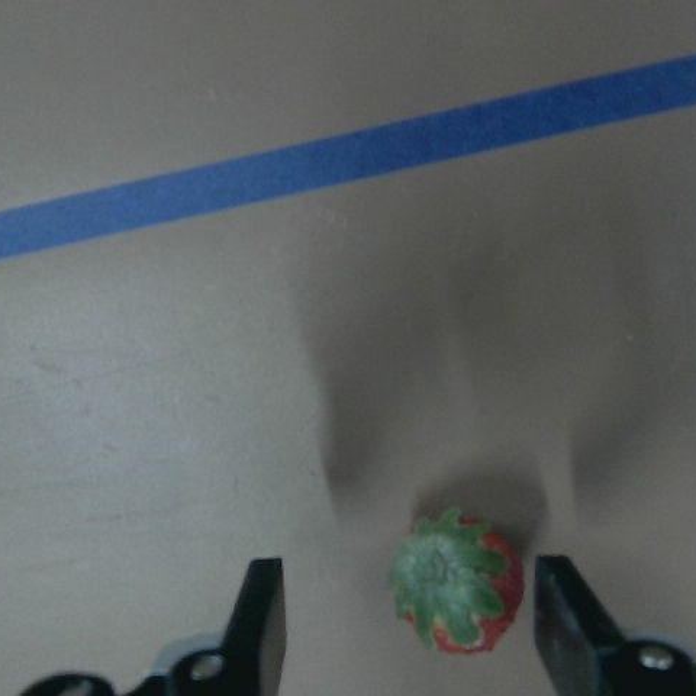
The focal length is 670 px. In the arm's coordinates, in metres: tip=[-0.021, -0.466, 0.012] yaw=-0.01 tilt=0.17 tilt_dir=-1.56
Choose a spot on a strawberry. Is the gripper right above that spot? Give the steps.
Strawberry: at (457, 573)
Where the gripper would land: (408, 592)
Offset right in the image ≈ 0.011 m
Offset up in the image ≈ 0.008 m
Image right, in the arm's axes = (cos(yaw), sin(yaw)) = (cos(-0.01), sin(-0.01)) = (1.000, -0.010)
Image up, in the arm's axes = (-sin(yaw), cos(yaw)) = (0.010, 1.000)
Move = offset right · image right + offset up · image up = 0.011 · (1.000, -0.010) + 0.008 · (0.010, 1.000) = (0.011, 0.008) m
Target = tip + move = (-0.021, -0.466) + (0.011, 0.008) = (-0.010, -0.458) m
Length of the move = √(0.011² + 0.008²) = 0.014 m
Lined up (within 0.02 m)? 0.014 < 0.02, so yes
